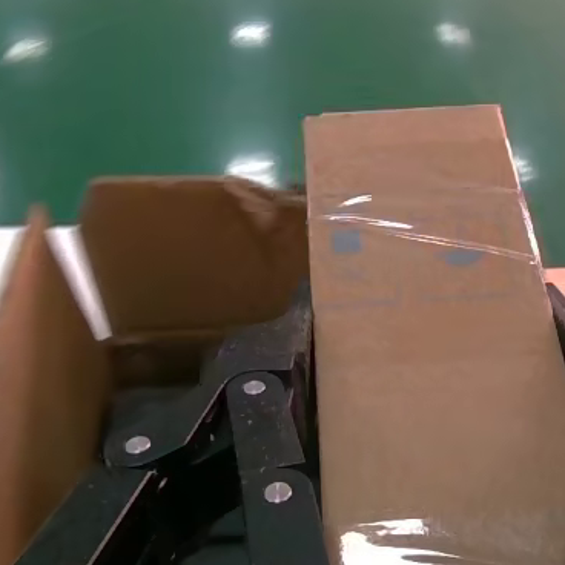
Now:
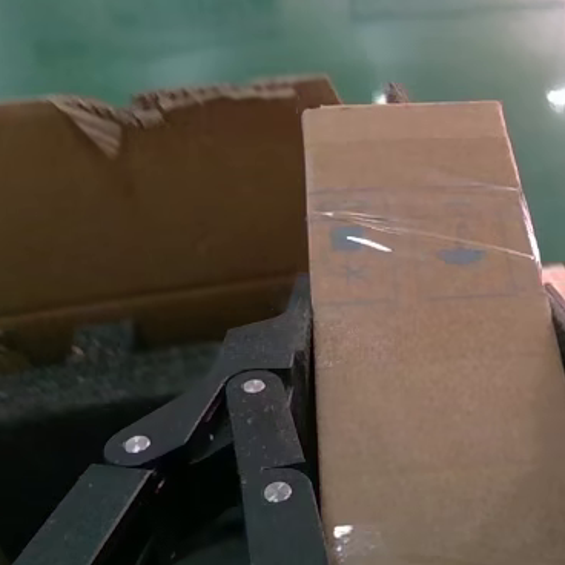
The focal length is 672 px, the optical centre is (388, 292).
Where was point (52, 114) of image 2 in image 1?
[219, 192]
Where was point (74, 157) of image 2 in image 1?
[234, 224]
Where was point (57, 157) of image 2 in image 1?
[219, 223]
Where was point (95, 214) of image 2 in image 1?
[241, 267]
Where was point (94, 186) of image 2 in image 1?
[245, 247]
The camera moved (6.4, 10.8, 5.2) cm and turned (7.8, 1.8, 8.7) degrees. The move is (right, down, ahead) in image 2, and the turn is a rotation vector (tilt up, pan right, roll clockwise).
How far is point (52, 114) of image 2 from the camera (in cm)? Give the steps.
In image 1: (219, 192)
Lens distortion: small
Corrected for the turn = (219, 192) rotated by (-7.8, -1.8, -8.7) degrees = (192, 312)
Shift in y = 312 - 114 = 198 px
Pixels from centre = 312 - 292 = 20 px
Depth = (focal length * move down - pixels from centre * move ahead) / shift = (672 * 10.8 - 20 * 5.2) / 198 = (7257.6 - 104) / 198 = 7153.6 / 198 = 36.1 cm
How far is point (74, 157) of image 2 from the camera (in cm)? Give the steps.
In image 1: (234, 224)
Lens distortion: small
Corrected for the turn = (234, 224) rotated by (-7.8, -1.8, -8.7) degrees = (210, 341)
Shift in y = 341 - 157 = 184 px
Pixels from centre = 341 - 292 = 49 px
Depth = (focal length * move down - pixels from centre * move ahead) / shift = (672 * 10.8 - 49 * 5.2) / 184 = (7257.6 - 254.8) / 184 = 7002.8 / 184 = 38.1 cm
